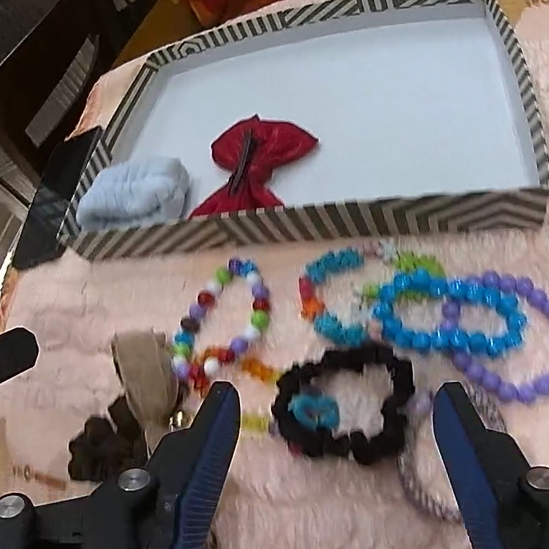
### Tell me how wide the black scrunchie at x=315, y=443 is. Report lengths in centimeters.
~5.8 centimeters

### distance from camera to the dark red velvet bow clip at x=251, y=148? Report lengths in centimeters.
~28.1 centimeters

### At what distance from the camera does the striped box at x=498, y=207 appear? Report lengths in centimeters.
~20.4 centimeters

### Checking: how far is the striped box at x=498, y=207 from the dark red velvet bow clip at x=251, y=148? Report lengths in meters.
~0.163 meters

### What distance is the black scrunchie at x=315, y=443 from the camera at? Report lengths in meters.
~0.185 meters

